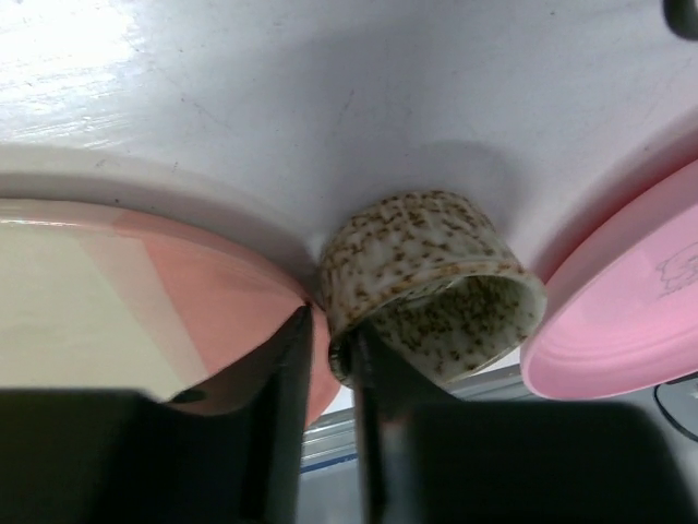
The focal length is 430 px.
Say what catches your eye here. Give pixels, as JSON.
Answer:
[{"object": "small greenish cup", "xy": [425, 284]}]

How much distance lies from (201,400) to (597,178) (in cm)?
15.4

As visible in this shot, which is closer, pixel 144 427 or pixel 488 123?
pixel 144 427

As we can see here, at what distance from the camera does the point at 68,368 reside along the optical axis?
164 mm

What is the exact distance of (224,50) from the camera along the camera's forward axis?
9.6 cm

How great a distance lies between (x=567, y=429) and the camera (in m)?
0.032

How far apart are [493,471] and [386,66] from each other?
10.1cm

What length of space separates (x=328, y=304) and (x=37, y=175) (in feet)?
0.280

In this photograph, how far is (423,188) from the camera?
0.464 feet

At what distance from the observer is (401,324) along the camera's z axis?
0.553 feet

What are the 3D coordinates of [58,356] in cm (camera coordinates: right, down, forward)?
(-10.8, 3.4, 15.7)

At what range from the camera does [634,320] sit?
9.74 inches

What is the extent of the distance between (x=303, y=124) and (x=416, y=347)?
0.094m

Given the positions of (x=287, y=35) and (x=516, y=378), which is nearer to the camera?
(x=287, y=35)

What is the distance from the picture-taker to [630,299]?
22.6 centimetres

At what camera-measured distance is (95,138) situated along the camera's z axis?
0.105 m

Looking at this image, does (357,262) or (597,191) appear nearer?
(357,262)

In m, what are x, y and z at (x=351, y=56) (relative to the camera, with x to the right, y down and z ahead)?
(0.001, -0.051, 0.104)
